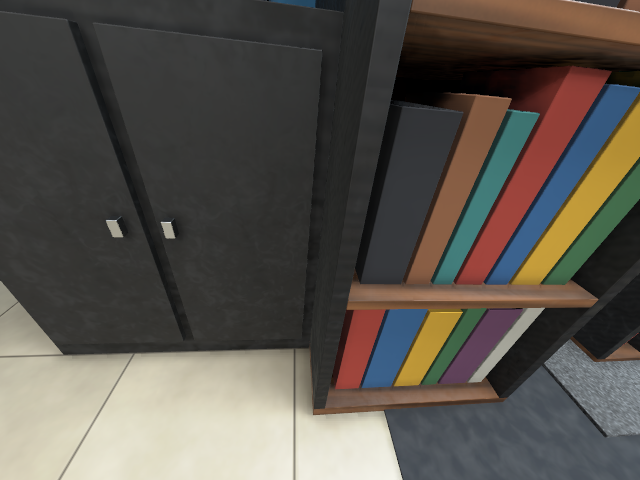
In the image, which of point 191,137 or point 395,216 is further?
point 191,137

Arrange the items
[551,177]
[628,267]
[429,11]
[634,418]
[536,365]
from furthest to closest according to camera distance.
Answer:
[634,418] → [536,365] → [628,267] → [551,177] → [429,11]

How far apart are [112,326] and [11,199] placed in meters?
0.37

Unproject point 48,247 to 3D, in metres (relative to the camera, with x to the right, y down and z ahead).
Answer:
(-0.575, 0.016, 0.507)

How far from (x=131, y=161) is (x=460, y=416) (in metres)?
1.01

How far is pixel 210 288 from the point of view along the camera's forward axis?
1.996 ft

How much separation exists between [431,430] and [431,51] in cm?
85.9

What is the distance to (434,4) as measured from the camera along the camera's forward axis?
0.21 m

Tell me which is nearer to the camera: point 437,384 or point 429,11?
point 429,11

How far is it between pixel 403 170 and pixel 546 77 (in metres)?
0.21

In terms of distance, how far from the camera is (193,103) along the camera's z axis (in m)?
0.39

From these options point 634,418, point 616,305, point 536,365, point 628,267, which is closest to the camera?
point 628,267

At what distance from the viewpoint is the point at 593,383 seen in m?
0.78

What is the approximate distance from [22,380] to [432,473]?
1105mm

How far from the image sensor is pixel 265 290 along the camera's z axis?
62.9 cm

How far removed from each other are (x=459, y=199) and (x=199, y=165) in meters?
0.45

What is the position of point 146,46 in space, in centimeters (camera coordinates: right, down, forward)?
(-25.1, -28.0, 34.7)

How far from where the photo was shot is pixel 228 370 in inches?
28.85

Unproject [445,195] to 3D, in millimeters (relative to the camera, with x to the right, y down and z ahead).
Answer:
(191, -68, 364)

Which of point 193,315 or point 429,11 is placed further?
point 193,315

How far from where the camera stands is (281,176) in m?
0.47

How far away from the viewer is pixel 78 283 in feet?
1.85

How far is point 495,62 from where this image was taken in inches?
17.03
